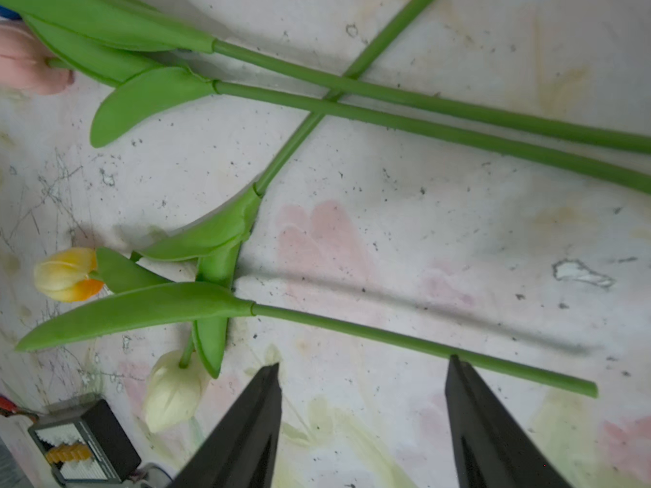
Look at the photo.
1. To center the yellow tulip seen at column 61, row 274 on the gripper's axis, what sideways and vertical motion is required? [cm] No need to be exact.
left by 19 centimetres, then down by 4 centimetres
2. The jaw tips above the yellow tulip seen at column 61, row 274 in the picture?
no
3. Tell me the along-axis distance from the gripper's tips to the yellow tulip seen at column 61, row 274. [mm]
95 millimetres
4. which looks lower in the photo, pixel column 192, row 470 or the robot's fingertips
pixel column 192, row 470
